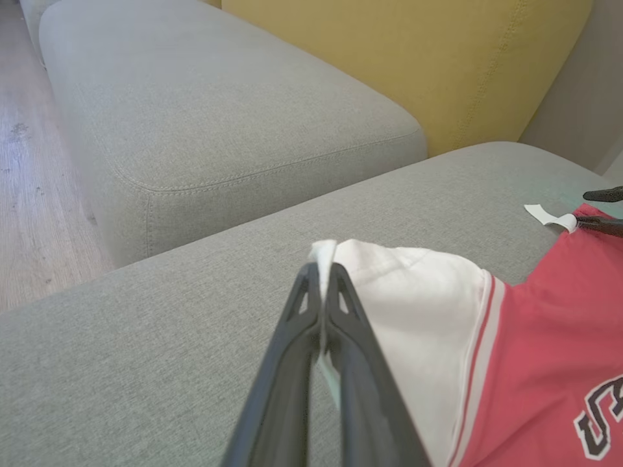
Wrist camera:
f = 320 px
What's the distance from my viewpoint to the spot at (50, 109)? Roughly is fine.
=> 45 inches, roughly.
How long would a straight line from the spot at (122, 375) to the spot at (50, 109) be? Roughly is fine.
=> I get 55 inches.
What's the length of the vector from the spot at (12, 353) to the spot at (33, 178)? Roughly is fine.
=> The distance is about 36 inches.
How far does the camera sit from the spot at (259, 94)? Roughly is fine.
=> I'd estimate 21 inches.
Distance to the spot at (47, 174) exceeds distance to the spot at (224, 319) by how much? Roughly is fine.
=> Something like 27 inches.
